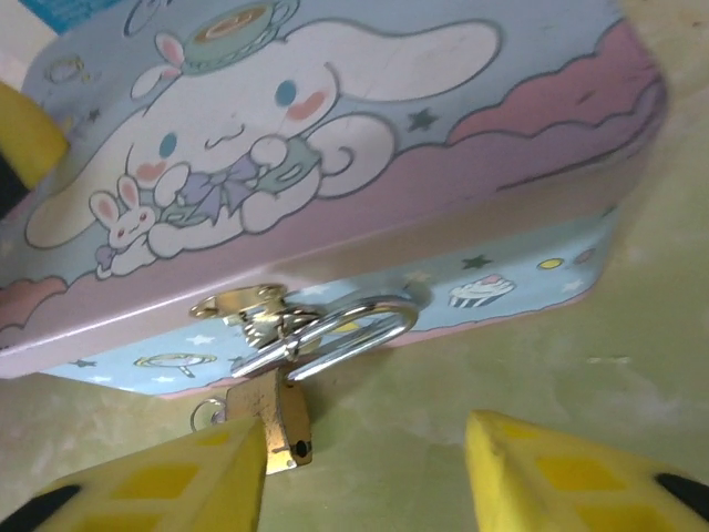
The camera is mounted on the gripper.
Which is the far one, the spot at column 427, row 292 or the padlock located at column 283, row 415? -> the padlock located at column 283, row 415
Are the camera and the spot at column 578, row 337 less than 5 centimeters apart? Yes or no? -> no
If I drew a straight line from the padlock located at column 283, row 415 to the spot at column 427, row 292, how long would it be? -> approx. 6.0 centimeters
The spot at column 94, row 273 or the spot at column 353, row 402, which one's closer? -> the spot at column 94, row 273
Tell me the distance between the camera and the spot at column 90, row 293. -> approx. 9.8 centimeters
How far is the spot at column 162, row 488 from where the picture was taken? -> approx. 7.2 centimeters
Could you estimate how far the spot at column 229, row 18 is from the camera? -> approx. 12.2 centimeters
